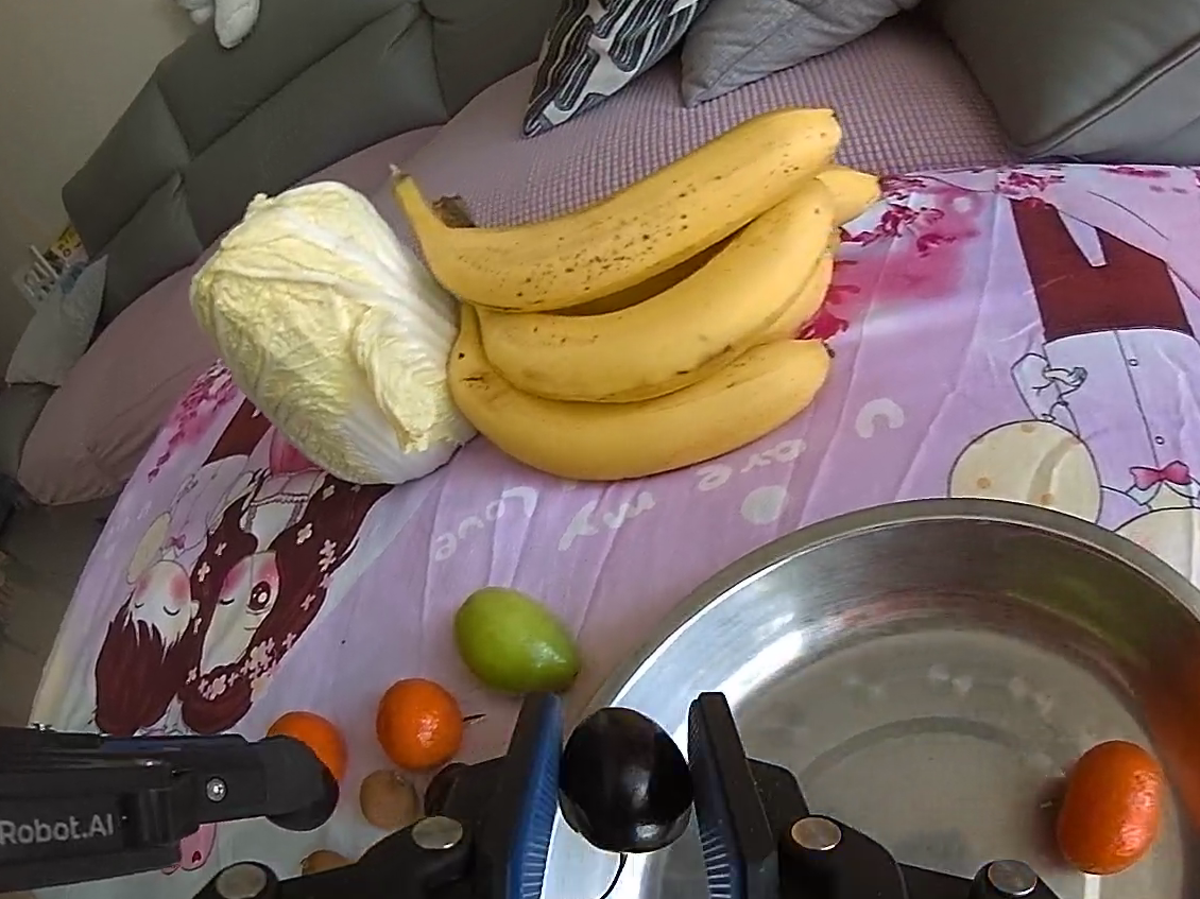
### Estimate the green fruit at pixel <513, 640>'s real width, not how big it looks in the image. Answer in centimeters. No need to be exact. Digits only.
4

### Which object lies further away from the lens, the green fruit at pixel <513, 640> or the metal tray?
green fruit

### How far does the cabbage at pixel <330, 324> sit from the dark cherry at pixel <626, 789>? Answer in centimeters. No need to be exact. Digits only.
22

### Need to know how long the green fruit at pixel <513, 640> is before moving on. Answer in centimeters. No need to be exact. Digits only.
5

### I need to know which of the dark cherry and the cabbage is farther from the camera.
cabbage

### If you measured straight from the green fruit at pixel <513, 640> to the metal tray at pixel <926, 659> with a ruler, what would you get? Answer in centimeters. No need to be exact. Digits only.
15

